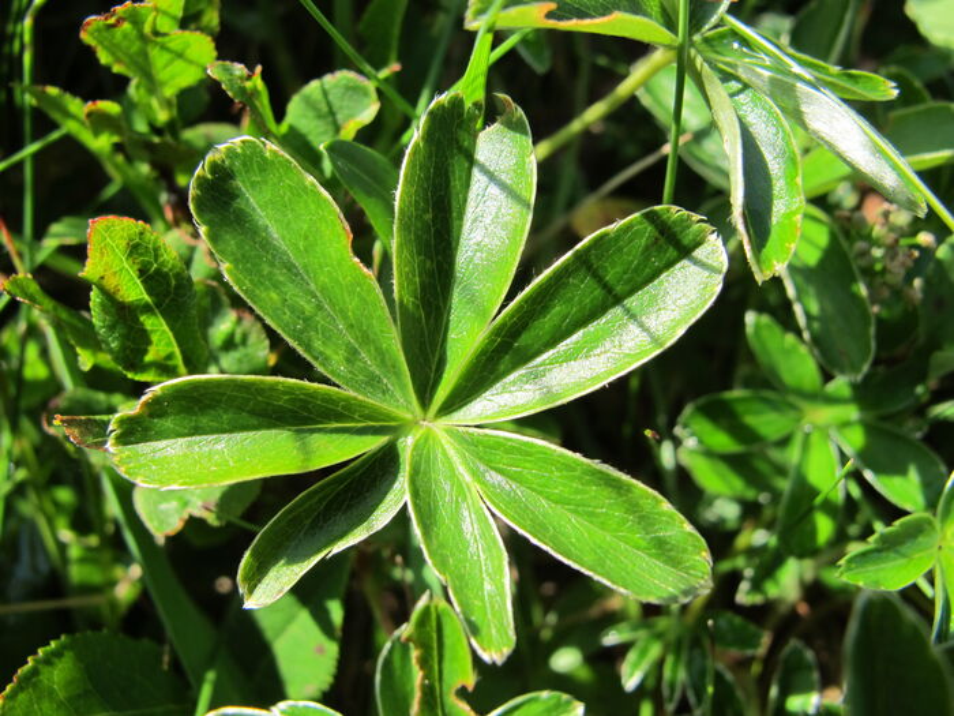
Question: Find the true width of the narrow green leaf @ (459,231).
Answer: Roughly 0.011 m

Question: Which is closer: the leaf rosette @ (435,373), the thin stalk @ (607,102)?
Answer: The leaf rosette

Question: Give the true size of the narrow green leaf @ (459,231) along its longest axis.
Answer: Roughly 0.026 m

